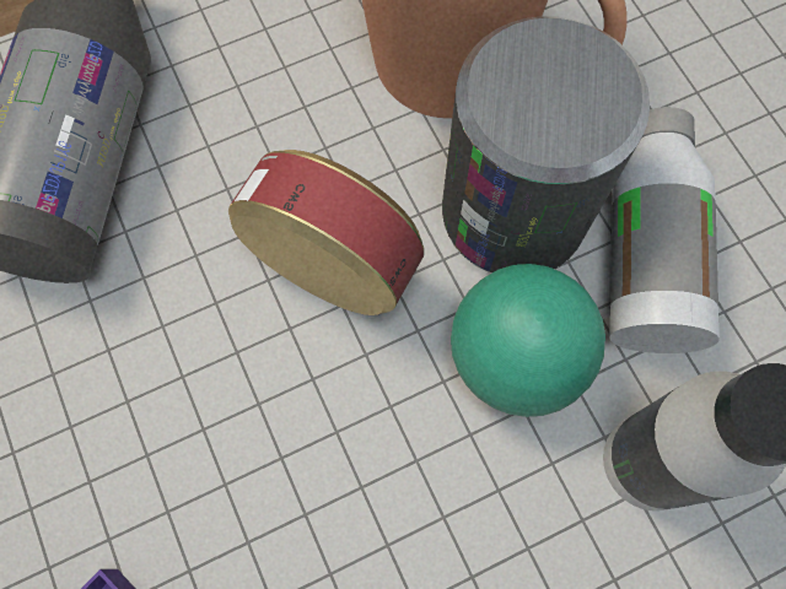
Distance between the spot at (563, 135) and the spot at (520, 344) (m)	0.082 meters
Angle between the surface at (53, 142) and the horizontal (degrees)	29°
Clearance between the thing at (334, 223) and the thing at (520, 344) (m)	0.024 meters
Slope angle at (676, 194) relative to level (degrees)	4°
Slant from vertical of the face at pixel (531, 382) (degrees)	42°
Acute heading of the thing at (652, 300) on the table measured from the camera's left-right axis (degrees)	84°
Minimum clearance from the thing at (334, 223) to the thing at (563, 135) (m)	0.022 meters
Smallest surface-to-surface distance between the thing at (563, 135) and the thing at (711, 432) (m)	0.079 meters
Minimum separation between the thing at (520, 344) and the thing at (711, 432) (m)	0.022 meters
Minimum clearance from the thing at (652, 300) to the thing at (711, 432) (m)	0.030 meters
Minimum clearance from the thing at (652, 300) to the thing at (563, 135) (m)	0.008 meters
